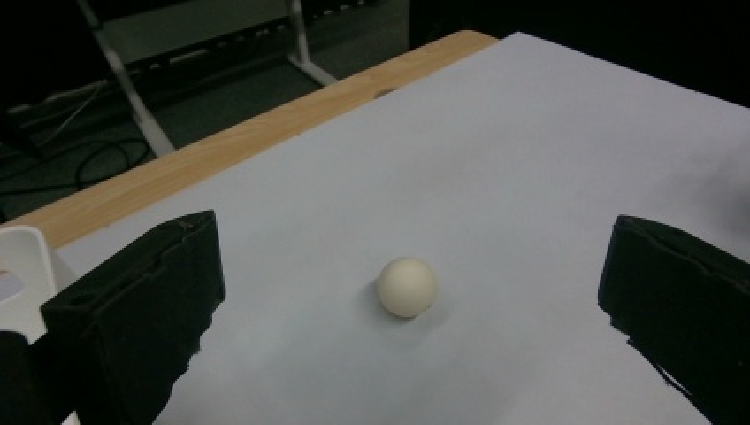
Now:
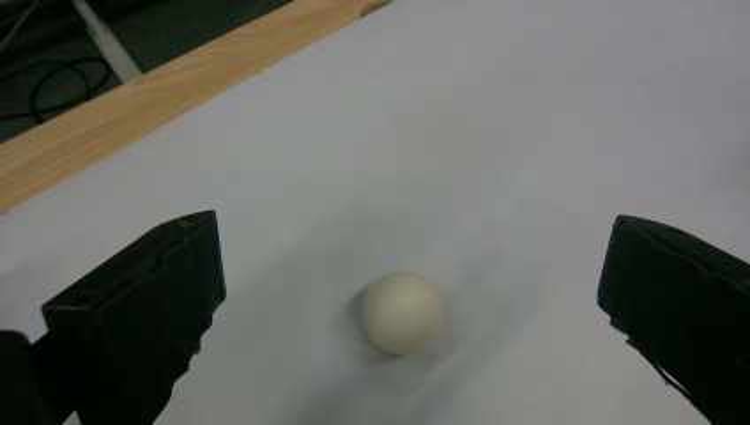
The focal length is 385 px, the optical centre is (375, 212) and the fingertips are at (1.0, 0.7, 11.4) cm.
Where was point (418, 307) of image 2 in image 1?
[415, 276]
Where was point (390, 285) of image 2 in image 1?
[393, 265]
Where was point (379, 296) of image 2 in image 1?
[385, 273]
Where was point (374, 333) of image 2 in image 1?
[383, 299]
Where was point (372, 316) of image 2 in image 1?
[381, 284]
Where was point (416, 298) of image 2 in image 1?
[413, 270]
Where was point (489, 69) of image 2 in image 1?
[475, 132]
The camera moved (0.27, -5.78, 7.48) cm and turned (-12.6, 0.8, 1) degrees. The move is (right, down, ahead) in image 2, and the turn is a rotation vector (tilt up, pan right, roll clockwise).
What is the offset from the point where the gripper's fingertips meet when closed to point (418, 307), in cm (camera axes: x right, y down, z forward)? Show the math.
In image 1: (415, 276)
Lens distortion: small
Without the rotation = (415, 276) rotated by (12.6, -0.8, -1) degrees = (409, 190)
Disparity in y = 190 − 307 = -117 px
Pixels from centre = 190 − 212 = -22 px
Depth = (focal length × move down − pixels from centre × move ahead) ÷ disparity = (385 × (-5.78) − (-22) × 7.48) ÷ (-117) = (-2225.3 − (-164.56)) ÷ (-117) = -2060.74 ÷ (-117) = 17.6 cm
Right of the camera = (x − centre x) × depth ÷ focal length = (418 − 375) × 17.6 ÷ 385 = 2.0 cm
Down from the camera = (y − centre y) × depth ÷ focal length = (307 − 212) × 17.6 ÷ 385 = 4.3 cm
From the fingertips = (right, down, depth) − fingertips = (2.0, 4.3, 17.6) − (1.0, 0.7, 11.4) = (1.0, 3.6, 6.2) cm
If I closed now, would that point be between the fingertips? no
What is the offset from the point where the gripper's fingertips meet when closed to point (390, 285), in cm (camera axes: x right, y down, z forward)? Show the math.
In image 1: (393, 265)
Lens distortion: small
Without the rotation = (393, 265) rotated by (12.6, -0.8, -1) degrees = (388, 180)
Disparity in y = 180 − 285 = -105 px
Pixels from centre = 180 − 212 = -32 px
Depth = (focal length × move down − pixels from centre × move ahead) ÷ disparity = (385 × (-5.78) − (-32) × 7.48) ÷ (-105) = (-2225.3 − (-239.36)) ÷ (-105) = -1985.94 ÷ (-105) = 18.9 cm
Right of the camera = (x − centre x) × depth ÷ focal length = (390 − 375) × 18.9 ÷ 385 = 0.7 cm
Down from the camera = (y − centre y) × depth ÷ focal length = (285 − 212) × 18.9 ÷ 385 = 3.6 cm
From the fingertips = (right, down, depth) − fingertips = (0.7, 3.6, 18.9) − (1.0, 0.7, 11.4) = (-0.3, 2.9, 7.5) cm
If I closed now, would that point be between the fingertips? no
